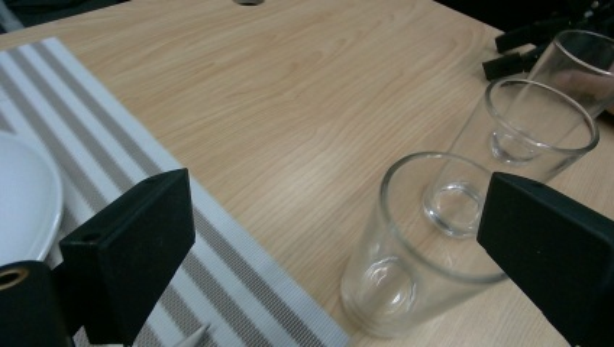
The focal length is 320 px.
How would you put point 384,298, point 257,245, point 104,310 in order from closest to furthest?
1. point 104,310
2. point 384,298
3. point 257,245

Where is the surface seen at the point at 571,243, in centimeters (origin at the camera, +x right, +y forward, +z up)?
(5.5, 6.5, -1.5)

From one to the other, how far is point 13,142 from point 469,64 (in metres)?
0.492

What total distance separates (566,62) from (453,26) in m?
0.289

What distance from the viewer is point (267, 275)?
0.216 m

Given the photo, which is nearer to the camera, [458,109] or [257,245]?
[257,245]

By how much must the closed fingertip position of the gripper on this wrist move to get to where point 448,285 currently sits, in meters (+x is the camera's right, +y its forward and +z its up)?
(0.044, 0.005, -0.035)

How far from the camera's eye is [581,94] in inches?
9.09

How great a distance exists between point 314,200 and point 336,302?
0.083 m

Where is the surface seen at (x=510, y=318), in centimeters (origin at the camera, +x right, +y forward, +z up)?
(13.9, 21.3, -9.9)

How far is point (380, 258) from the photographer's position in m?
0.138

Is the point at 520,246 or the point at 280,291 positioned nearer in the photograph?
the point at 520,246

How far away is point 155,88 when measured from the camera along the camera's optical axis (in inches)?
12.79

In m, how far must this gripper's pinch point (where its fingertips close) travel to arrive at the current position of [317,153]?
0.179

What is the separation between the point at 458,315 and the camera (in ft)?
0.693

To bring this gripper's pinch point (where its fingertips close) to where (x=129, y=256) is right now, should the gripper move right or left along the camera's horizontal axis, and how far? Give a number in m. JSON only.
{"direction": "left", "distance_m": 0.046}

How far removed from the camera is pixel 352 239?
0.788 ft

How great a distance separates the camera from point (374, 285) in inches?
6.02

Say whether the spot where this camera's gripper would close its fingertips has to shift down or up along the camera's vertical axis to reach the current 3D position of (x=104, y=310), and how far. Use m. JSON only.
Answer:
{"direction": "down", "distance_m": 0.019}

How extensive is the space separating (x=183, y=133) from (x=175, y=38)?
0.170m

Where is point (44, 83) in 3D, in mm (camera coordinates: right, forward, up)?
(-267, 317, 92)

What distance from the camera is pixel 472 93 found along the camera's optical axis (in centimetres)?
37.4

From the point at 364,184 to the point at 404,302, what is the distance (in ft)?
0.457

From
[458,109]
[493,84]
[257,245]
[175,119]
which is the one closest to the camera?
[493,84]

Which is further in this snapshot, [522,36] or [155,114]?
[522,36]

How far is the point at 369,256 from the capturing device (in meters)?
0.147

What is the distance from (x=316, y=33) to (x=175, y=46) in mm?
180
